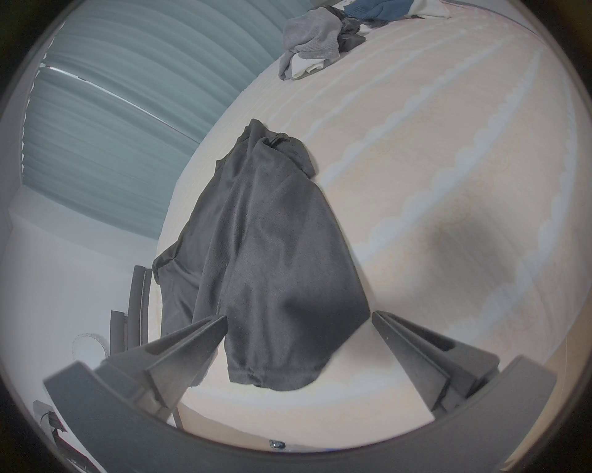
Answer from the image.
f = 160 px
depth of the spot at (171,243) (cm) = 47.5
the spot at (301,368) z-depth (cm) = 9.7
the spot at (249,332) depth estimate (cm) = 12.6
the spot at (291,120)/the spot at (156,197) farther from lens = spot at (156,197)
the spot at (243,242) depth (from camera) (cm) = 16.0
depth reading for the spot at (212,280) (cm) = 18.2
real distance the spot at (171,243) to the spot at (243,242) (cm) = 49.4
